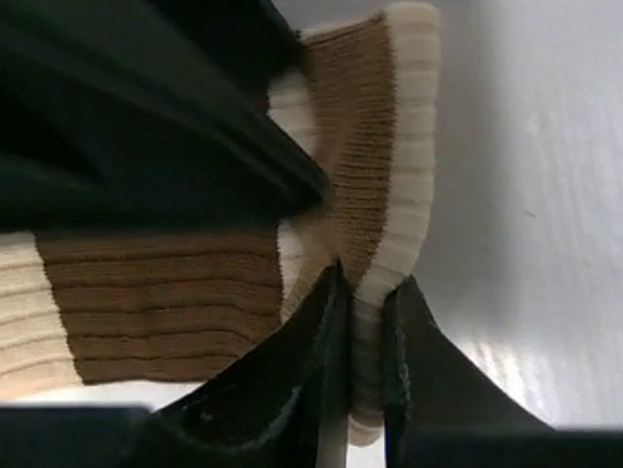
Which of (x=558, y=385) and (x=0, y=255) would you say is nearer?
(x=558, y=385)

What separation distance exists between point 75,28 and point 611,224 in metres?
0.111

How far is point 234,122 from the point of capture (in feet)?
0.330

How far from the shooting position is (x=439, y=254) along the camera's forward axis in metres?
0.158

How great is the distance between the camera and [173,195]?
0.361 ft

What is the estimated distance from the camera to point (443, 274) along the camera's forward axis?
159mm

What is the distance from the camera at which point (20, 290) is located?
19.7cm

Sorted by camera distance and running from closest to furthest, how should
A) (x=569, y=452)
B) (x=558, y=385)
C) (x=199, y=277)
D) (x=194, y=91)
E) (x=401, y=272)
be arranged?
(x=569, y=452) → (x=194, y=91) → (x=401, y=272) → (x=558, y=385) → (x=199, y=277)

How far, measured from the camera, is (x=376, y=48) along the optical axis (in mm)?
132

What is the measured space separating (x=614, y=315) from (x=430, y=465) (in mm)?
131

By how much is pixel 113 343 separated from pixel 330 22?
0.101m

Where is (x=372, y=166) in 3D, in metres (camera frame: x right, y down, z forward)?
(0.012, -0.013, 0.135)

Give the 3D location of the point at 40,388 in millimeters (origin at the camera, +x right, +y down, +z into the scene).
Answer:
(-71, 41, 201)

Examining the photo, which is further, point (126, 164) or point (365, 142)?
point (365, 142)

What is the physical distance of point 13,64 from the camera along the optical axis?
0.282ft

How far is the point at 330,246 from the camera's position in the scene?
0.144m

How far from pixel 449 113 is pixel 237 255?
6.1 cm

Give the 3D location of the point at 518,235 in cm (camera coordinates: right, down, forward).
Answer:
(4.5, 0.0, 15.1)

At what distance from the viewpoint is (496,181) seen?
14.9 cm

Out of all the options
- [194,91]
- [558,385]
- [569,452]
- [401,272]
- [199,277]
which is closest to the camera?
[569,452]

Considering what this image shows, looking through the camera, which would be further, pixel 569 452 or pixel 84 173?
pixel 84 173

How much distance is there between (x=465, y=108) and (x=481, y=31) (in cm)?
1.6

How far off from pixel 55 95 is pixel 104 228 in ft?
0.091
